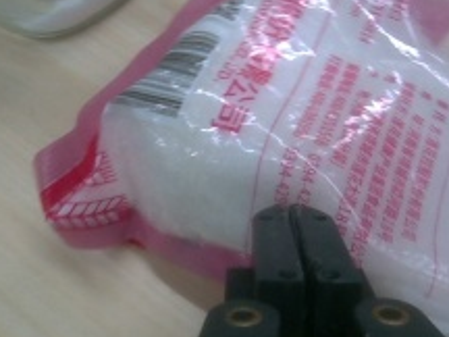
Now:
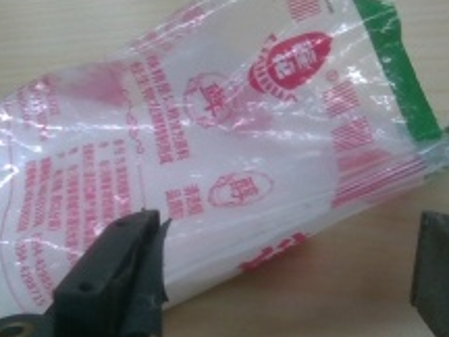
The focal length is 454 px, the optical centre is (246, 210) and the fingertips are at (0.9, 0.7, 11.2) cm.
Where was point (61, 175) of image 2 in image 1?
[365, 100]
